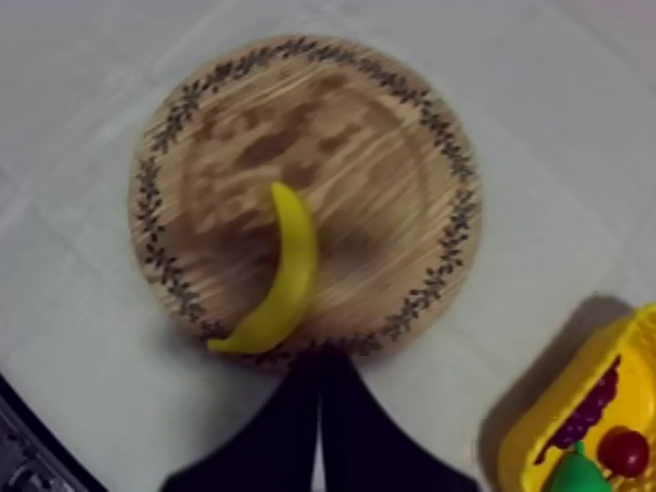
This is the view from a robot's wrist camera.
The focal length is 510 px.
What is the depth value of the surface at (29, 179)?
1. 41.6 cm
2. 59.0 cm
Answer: 1
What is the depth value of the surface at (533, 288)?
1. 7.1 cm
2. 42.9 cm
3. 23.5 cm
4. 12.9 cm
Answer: 2
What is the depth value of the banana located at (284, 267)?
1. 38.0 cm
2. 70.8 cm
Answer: 1
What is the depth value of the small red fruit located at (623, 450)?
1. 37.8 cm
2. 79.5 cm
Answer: 1
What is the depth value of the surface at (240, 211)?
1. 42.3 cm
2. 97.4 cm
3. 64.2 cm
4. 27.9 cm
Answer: 1
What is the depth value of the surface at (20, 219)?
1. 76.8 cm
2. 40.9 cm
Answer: 2
